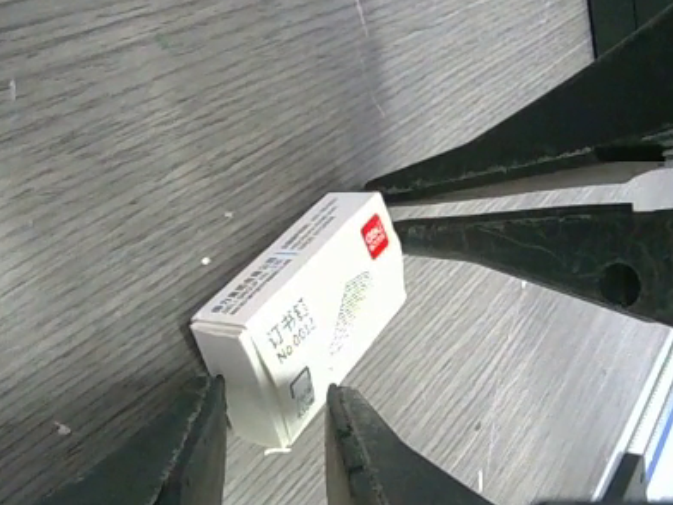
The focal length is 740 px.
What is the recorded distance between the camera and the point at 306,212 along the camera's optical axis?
179 mm

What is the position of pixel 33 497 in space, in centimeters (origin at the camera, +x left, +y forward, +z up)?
(5.0, 11.7, -4.1)

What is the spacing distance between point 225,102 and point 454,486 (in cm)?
9.6

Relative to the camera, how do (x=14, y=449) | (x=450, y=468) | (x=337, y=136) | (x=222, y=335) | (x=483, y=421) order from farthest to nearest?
(x=483, y=421)
(x=450, y=468)
(x=337, y=136)
(x=222, y=335)
(x=14, y=449)

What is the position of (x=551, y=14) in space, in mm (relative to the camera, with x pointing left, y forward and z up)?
(-87, 316, 96)

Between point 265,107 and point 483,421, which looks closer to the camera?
point 265,107

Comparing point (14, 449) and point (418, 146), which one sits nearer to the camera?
point (14, 449)

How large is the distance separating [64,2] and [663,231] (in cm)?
10.4

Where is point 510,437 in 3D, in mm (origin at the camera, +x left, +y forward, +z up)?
(-69, 295, -74)

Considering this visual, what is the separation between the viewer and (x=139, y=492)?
8.3cm

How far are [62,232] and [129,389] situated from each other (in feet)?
0.105

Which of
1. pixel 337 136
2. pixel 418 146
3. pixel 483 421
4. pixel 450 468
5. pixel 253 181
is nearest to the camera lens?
pixel 253 181

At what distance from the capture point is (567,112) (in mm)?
145

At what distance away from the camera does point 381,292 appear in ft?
0.575

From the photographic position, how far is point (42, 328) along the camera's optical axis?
11.8 centimetres

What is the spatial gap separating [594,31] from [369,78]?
0.653 feet

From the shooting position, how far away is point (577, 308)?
1.181ft

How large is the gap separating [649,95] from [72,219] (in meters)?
0.098

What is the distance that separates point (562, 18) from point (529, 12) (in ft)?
0.128

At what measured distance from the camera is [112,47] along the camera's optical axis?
5.13 inches

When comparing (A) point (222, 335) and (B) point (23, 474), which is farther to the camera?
(A) point (222, 335)

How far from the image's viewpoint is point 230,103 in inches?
6.14

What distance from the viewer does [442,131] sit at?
0.237 m
